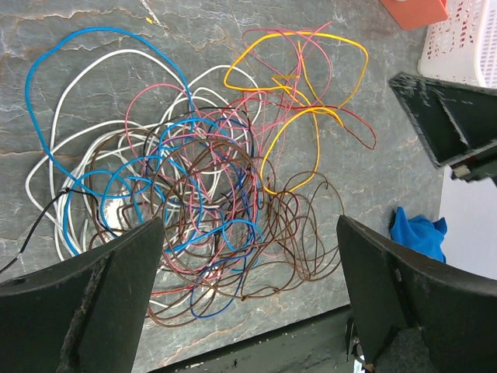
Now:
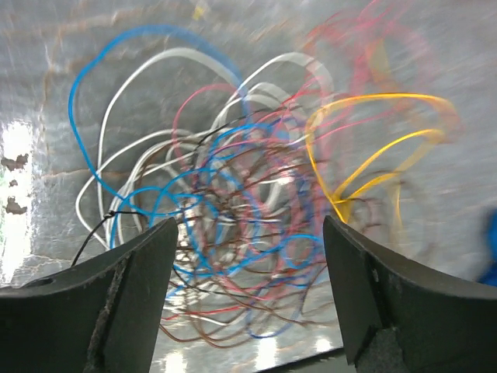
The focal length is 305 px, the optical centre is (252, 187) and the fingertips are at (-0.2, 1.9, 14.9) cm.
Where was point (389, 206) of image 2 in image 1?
[314, 201]
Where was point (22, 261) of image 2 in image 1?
out of view
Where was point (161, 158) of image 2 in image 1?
[113, 146]
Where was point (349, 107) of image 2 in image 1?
[279, 114]
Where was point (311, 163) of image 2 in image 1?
[248, 159]
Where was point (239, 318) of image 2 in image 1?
[182, 301]
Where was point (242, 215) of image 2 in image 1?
[187, 202]
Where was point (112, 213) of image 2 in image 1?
[67, 190]
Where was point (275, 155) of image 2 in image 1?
[218, 148]
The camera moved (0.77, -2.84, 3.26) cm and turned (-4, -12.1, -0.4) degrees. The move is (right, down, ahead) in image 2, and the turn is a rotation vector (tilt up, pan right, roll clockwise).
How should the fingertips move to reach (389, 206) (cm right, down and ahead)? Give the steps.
Match in image 1: (314, 201)
Lens distortion: small
Without the rotation = (314, 201) rotated by (4, 12.1, 0.4) degrees = (385, 181)
Disparity in y = 181 − 206 = -25 px
Pixels from centre = 181 − 187 = -6 px
Depth = (focal length × move down − pixels from centre × move ahead) / disparity = (305 × (-2.84) − (-6) × 3.26) / (-25) = (-866.2 − (-19.56)) / (-25) = -846.64 / (-25) = 33.9 cm
Right of the camera = (x − centre x) × depth / focal length = (389 − 252) × 33.9 / 305 = 15.2 cm
Down from the camera = (y − centre y) × depth / focal length = (206 − 187) × 33.9 / 305 = 2.1 cm
From the fingertips = (right, down, depth) − fingertips = (15.2, 2.1, 33.9) − (-0.2, 1.9, 14.9) = (15.4, 0.2, 19.0) cm
Between the fingers? no
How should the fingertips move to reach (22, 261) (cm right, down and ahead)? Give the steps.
Match in image 1: out of view, so can't triangulate
Estimated depth ≈ 18.3 cm
Right of the camera ≈ -14.0 cm
Down from the camera ≈ 4.5 cm
From the fingertips = (right, down, depth) − fingertips = (-14.0, 4.5, 18.3) − (-0.2, 1.9, 14.9) = (-13.8, 2.6, 3.4) cm
Between the fingers? no
